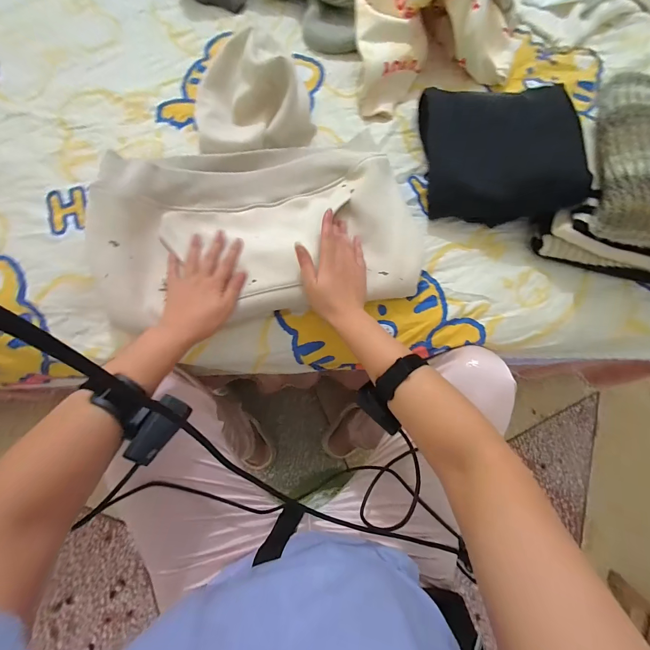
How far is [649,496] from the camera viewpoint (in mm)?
839

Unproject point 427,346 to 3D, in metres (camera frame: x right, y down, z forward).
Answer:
(0.159, 0.033, 0.495)

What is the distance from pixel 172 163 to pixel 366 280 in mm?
327

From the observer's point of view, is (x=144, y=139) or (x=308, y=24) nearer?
(x=144, y=139)

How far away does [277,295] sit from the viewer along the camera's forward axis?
0.44 meters

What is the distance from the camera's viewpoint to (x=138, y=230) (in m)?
0.44

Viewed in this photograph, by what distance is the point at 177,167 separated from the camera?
45.8cm

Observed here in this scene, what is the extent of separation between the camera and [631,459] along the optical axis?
0.89m

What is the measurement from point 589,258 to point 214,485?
0.65 m

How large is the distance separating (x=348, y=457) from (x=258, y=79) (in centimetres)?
79.9

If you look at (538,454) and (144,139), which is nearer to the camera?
(144,139)

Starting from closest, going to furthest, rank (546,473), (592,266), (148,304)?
(148,304) → (592,266) → (546,473)

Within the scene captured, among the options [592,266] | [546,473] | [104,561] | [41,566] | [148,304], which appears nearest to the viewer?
[41,566]

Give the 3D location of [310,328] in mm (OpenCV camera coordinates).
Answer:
(-22, 5, 476)

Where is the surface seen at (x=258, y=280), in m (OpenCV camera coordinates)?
(-0.092, -0.061, 0.438)

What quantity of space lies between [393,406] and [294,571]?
196mm

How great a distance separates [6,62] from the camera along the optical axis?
23.25 inches

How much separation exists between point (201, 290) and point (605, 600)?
44.9cm

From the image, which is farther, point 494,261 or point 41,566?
point 494,261

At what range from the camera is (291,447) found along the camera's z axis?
82.9 centimetres

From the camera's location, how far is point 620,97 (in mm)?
444

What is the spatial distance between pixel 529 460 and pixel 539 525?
745 mm

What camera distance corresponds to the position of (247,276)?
0.44 m
